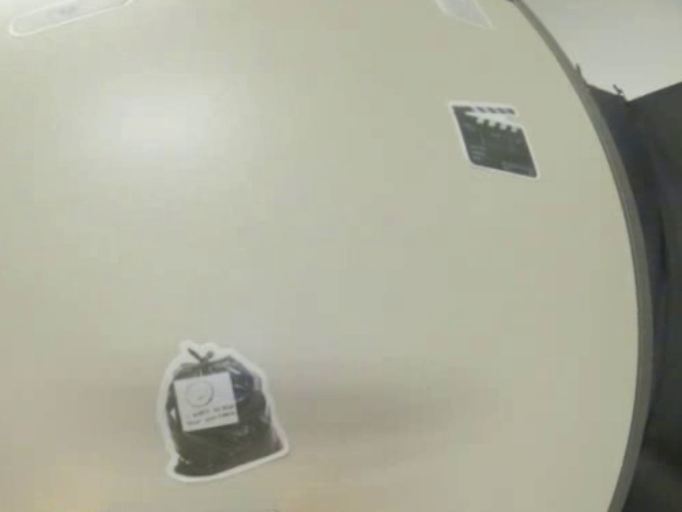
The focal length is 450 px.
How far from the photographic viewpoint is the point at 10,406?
116 mm

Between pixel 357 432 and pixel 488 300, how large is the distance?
0.073 m

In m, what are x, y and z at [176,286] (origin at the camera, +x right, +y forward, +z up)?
(-0.055, 0.142, -0.011)

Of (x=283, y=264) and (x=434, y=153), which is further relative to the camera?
(x=434, y=153)

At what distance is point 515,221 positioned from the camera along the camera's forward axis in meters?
0.175

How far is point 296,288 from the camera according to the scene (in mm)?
149

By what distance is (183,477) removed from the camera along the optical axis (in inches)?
4.76

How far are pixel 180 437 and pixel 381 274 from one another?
0.306ft

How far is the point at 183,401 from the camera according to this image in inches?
5.10

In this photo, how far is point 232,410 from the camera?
13.1 centimetres

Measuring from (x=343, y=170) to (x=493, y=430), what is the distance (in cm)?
12.1

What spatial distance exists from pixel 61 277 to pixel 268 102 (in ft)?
0.375

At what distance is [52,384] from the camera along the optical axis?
12.3 centimetres

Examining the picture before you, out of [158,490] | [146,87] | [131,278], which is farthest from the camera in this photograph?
[146,87]

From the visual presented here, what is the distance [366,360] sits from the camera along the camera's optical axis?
0.145 meters

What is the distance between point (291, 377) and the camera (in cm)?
13.9

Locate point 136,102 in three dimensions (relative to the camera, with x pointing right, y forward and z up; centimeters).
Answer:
(-7.9, 16.7, 7.9)

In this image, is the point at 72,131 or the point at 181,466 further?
the point at 72,131

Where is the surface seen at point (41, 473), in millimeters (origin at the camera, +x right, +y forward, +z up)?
(-100, 110, -85)

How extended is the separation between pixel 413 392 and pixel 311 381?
0.036m

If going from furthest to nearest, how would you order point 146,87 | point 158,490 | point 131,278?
point 146,87
point 131,278
point 158,490

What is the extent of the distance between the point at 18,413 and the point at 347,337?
0.122 meters

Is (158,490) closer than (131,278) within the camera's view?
Yes
